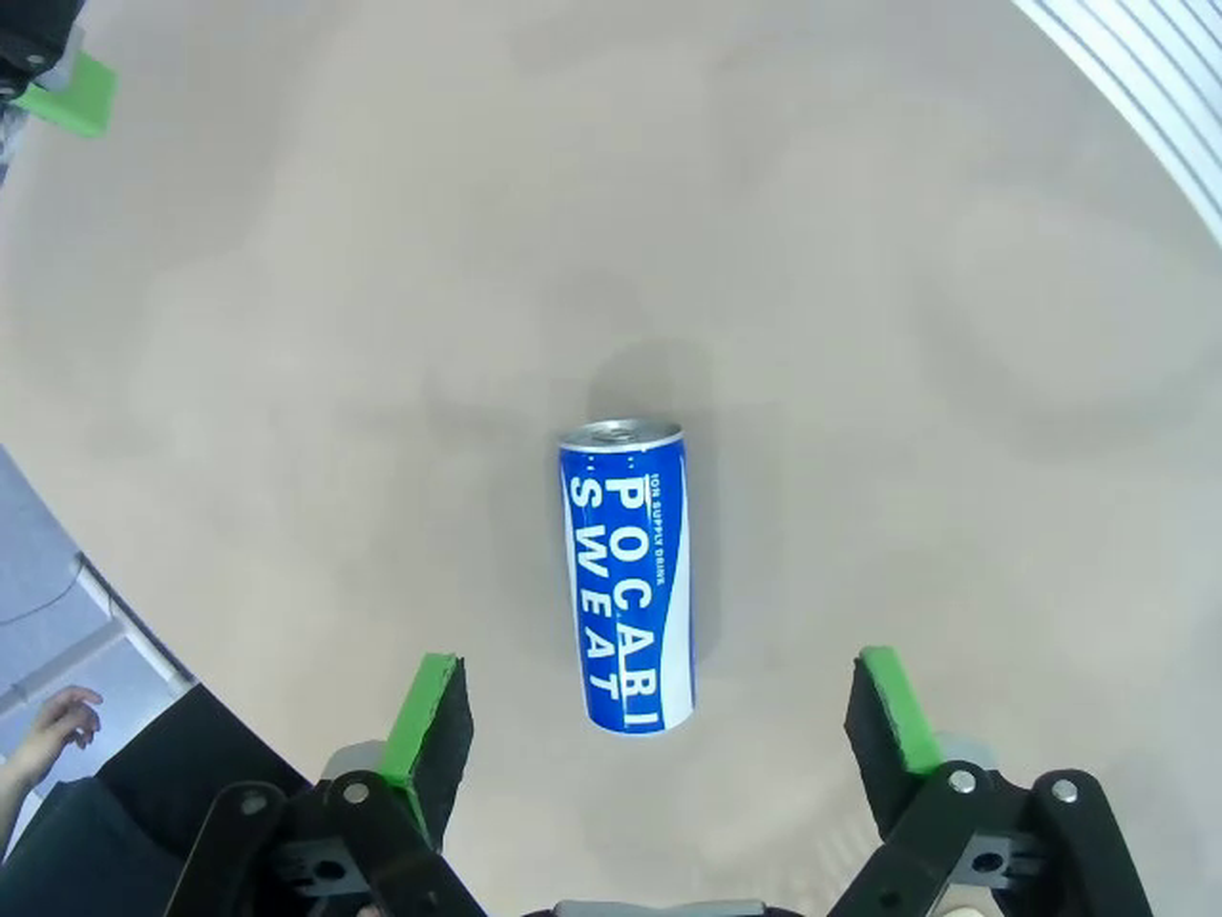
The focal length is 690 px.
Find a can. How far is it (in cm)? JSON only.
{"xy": [629, 579], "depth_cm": 26.7}
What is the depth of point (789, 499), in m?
0.300
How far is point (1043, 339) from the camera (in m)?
0.260
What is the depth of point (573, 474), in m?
0.263
